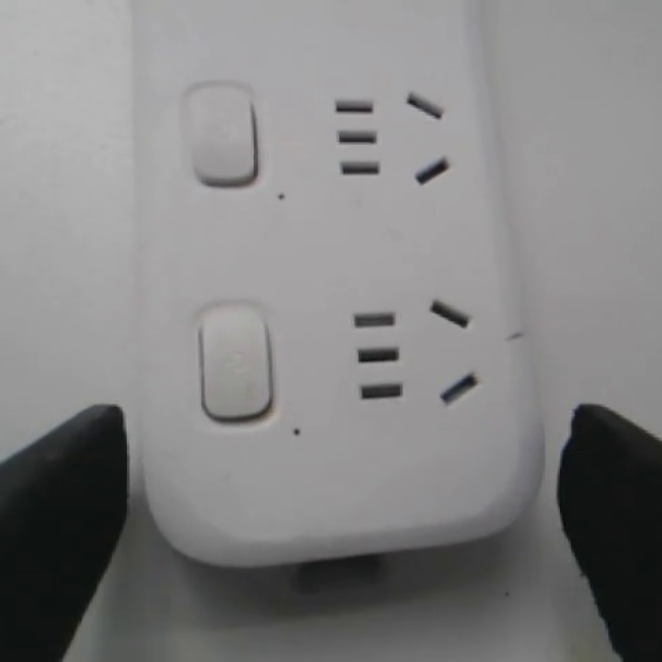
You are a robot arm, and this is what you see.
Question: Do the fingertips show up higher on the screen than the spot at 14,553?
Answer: yes

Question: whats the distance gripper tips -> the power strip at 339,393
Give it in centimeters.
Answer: about 1.7 cm

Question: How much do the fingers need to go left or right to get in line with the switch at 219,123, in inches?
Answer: 1.0 in left

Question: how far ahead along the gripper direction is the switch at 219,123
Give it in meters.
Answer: about 0.029 m

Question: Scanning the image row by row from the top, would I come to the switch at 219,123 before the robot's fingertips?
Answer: yes

